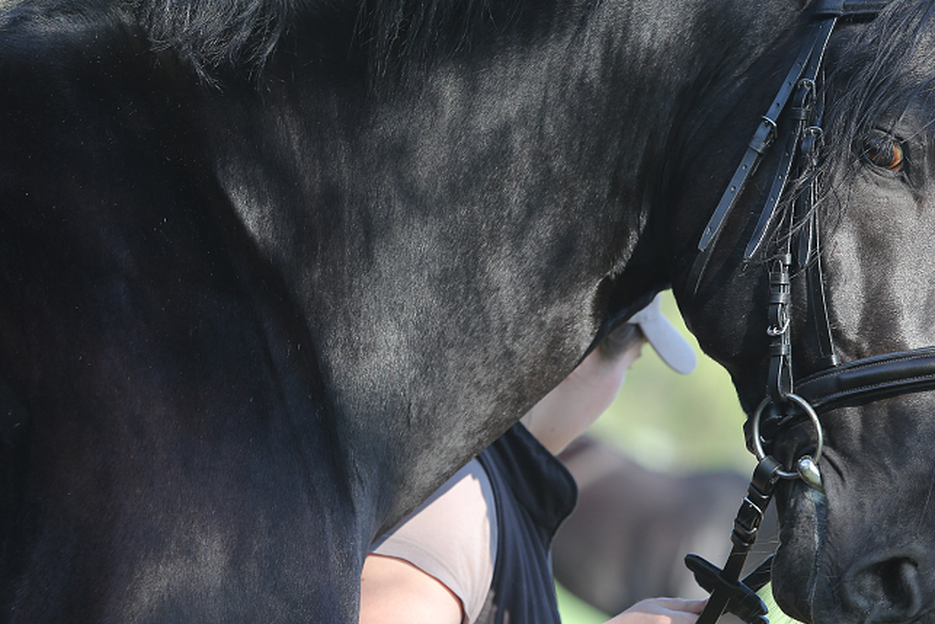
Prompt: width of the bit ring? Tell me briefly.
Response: Probably around 0.07 metres.

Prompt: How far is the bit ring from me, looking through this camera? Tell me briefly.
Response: About 1.27 metres from the camera.

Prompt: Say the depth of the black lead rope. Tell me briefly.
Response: 1.32 metres from the camera.

